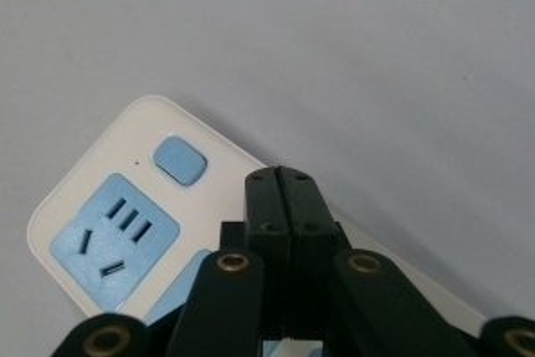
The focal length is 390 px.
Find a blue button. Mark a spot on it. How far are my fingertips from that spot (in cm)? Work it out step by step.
Where the fingertips would meet: pixel (266, 192), depth: about 11.2 cm
Blue button: pixel (179, 161), depth: about 12.9 cm
Ahead = object depth - fingertip depth = 12.9 - 11.2 = 1.7 cm
Right of the fingertips: about -2.7 cm
Down from the fingertips: about -0.9 cm
Distance = sqrt(ahead^2 + right^2 + down^2) = sqrt(1.7^2 + (-2.7)^2 + (-0.9)^2) = 3.3 cm
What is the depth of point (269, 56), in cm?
17.2
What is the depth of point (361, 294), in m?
0.061
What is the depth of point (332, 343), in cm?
6.9
